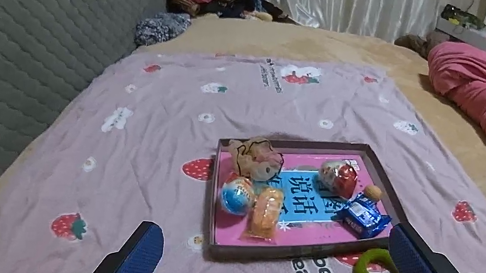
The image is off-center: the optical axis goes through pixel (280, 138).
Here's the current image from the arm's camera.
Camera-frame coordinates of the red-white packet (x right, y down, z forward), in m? (0.098, 0.052, 0.436)
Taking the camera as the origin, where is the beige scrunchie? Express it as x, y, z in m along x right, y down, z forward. (-0.040, 0.016, 0.460)
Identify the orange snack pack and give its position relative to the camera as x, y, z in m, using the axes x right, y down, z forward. (-0.015, 0.096, 0.384)
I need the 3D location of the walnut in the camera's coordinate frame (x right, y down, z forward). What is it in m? (0.162, 0.081, 0.435)
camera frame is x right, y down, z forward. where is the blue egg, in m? (-0.060, 0.069, 0.370)
